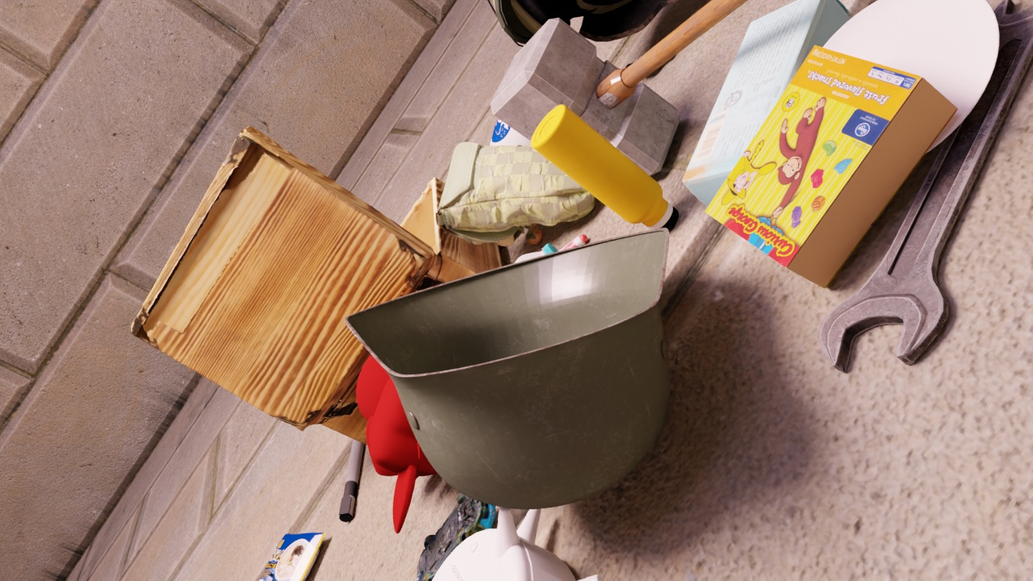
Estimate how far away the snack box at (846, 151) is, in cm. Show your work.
Edge pixels: (893, 68), (766, 255)
Actual size ≈ 14.3 cm
Size in pixels = √((893 − 766)² + (255 − 68)²) = 226 px
Focal length ≈ 740 px
Depth = focal length × actual size / size in pixels = 740 × 14.3 / 226 = 46.8 cm
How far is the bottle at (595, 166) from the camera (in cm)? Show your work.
Edge pixels: (541, 120), (673, 226)
Actual size ≈ 14.5 cm
Size in pixels = √((673 − 541)² + (226 − 120)²) = 169 px
Depth = focal length × actual size / size in pixels = 740 × 14.5 / 169 = 63.5 cm
